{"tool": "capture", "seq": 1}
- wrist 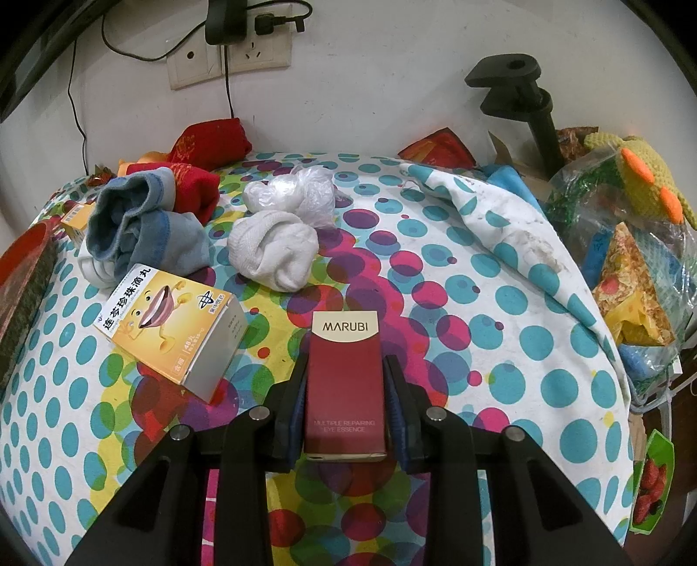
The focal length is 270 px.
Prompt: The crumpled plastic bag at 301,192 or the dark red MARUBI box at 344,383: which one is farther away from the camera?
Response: crumpled plastic bag

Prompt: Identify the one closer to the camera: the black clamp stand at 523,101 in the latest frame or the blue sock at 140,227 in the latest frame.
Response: blue sock

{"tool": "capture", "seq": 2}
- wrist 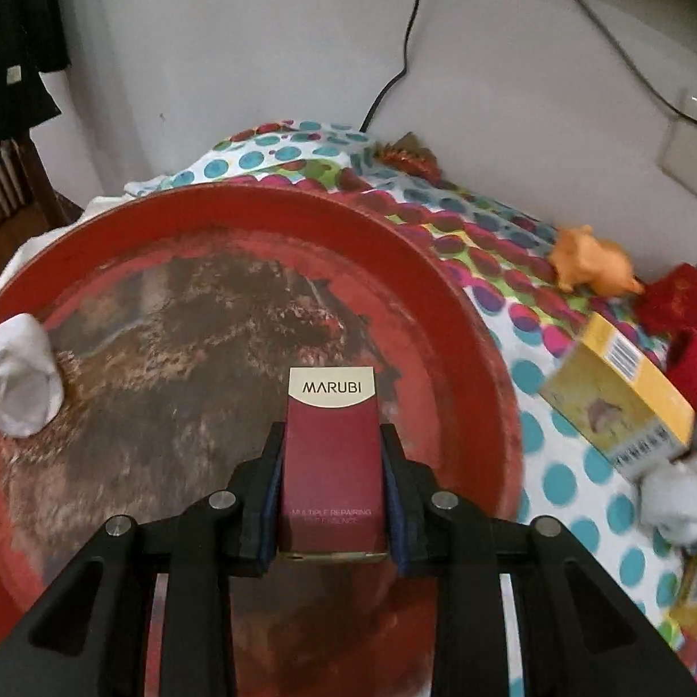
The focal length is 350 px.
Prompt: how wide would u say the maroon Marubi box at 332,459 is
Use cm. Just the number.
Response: 2.7

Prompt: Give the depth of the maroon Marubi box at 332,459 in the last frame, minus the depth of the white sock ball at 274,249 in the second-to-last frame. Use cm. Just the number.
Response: -5.4

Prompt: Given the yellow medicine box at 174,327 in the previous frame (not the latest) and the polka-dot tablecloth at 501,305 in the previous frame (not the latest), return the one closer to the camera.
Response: yellow medicine box

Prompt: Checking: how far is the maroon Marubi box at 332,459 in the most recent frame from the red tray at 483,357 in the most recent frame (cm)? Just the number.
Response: 9.3

